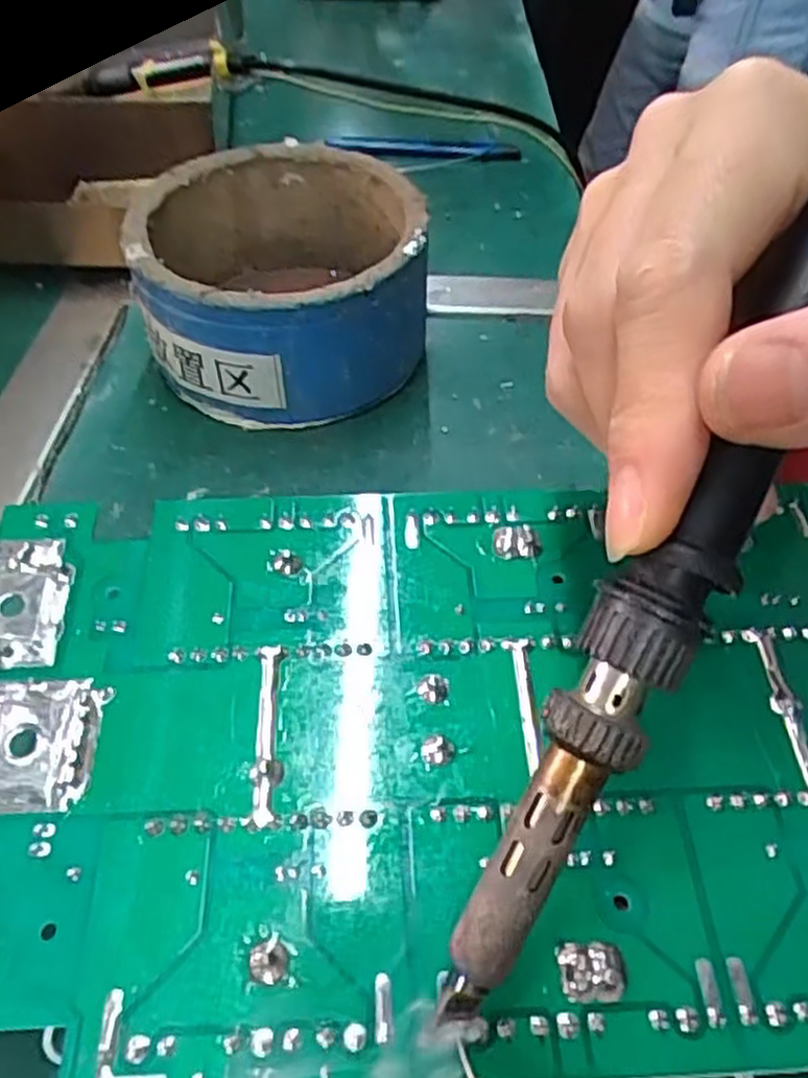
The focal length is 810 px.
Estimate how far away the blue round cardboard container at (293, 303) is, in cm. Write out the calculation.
Opposite edges: (125, 266), (427, 266)
Real size ≈ 13.0 cm
Apparent size = 427 - 125 = 302 px
Distance from the camera = focal length · real size / apparent size = 810 · 13.0 / 302 = 34.9 cm
